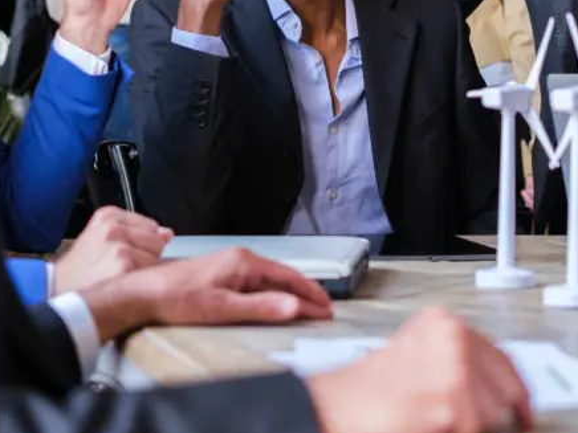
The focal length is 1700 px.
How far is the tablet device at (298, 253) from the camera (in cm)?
210.1
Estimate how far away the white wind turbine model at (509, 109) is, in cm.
212.1
